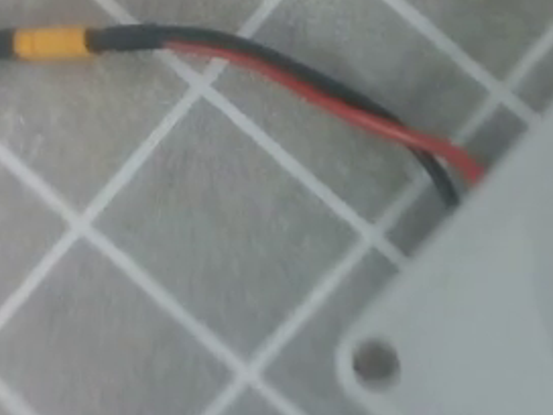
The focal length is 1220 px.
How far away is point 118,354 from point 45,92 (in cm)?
6.0

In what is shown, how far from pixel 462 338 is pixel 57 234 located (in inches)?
4.53

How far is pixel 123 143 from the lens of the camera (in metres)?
0.273

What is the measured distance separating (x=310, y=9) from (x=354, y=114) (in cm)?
2.6

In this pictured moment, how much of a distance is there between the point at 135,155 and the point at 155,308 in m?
0.034

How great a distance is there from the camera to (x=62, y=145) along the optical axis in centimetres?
27.5

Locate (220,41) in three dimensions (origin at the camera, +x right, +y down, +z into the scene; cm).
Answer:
(-1.2, -3.5, 26.5)

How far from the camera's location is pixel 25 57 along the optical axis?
27.0 cm

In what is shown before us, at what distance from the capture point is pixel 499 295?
0.190m

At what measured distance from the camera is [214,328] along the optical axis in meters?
0.268

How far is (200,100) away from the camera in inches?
10.63

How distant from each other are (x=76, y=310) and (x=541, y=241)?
0.121 m

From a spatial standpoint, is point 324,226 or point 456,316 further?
point 324,226

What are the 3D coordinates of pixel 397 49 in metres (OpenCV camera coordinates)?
(0.026, -0.034, 0.262)

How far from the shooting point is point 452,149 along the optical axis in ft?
0.817

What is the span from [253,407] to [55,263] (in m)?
0.054

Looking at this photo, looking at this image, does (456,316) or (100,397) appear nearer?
(456,316)

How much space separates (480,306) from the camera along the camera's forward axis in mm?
191

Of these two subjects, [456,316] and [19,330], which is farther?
[19,330]

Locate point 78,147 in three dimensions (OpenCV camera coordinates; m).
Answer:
(-0.044, -0.013, 0.275)

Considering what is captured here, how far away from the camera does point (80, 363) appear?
273mm
